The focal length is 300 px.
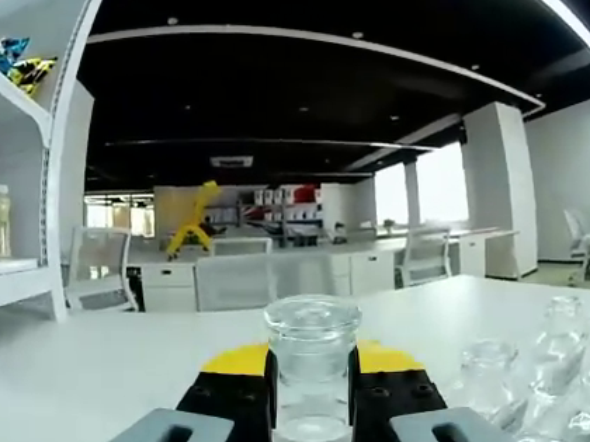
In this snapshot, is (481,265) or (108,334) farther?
(481,265)

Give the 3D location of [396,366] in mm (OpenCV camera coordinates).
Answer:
(32, 47, 83)

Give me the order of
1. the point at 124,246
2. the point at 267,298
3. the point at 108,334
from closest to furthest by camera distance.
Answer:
the point at 108,334, the point at 267,298, the point at 124,246

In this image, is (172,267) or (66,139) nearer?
(172,267)

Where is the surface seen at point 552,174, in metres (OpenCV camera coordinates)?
(4.272, -0.678, 3.490)

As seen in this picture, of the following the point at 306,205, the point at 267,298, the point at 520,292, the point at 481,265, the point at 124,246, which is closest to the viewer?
the point at 520,292

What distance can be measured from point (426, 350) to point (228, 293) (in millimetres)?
615

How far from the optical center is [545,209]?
367.5cm

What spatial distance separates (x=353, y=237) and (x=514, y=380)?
421.1 cm

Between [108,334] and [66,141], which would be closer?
[108,334]

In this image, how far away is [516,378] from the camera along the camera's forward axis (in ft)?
0.93

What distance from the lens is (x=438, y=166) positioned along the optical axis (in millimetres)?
4856

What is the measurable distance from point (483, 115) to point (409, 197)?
2.02 m

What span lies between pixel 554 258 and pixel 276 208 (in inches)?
190.41

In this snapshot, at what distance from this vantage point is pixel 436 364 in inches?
15.69

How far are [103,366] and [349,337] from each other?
0.52 m

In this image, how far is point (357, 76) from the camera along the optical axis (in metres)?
3.19

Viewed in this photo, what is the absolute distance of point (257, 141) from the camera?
488.7 cm

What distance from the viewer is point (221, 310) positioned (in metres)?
0.87

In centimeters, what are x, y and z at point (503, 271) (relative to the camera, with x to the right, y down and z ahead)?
(285.3, 75.9, 331.3)

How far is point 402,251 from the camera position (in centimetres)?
250.9

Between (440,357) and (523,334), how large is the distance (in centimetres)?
18.3

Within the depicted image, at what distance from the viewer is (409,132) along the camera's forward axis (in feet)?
15.82
